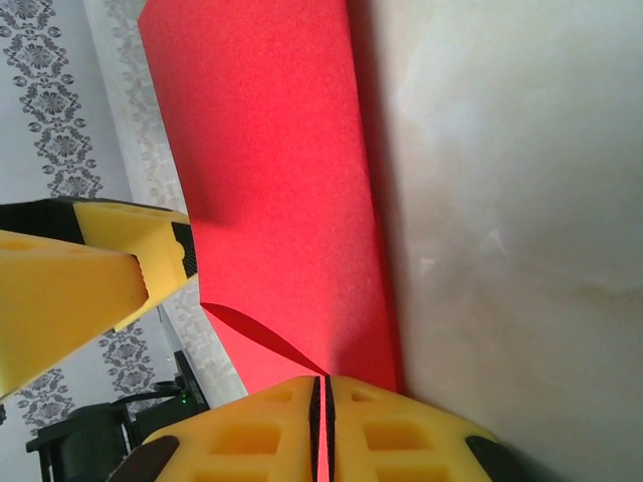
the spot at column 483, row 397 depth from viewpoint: 6 cm
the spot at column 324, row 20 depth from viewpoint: 7 cm
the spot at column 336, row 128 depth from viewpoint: 7 cm
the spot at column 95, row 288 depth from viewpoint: 10 cm
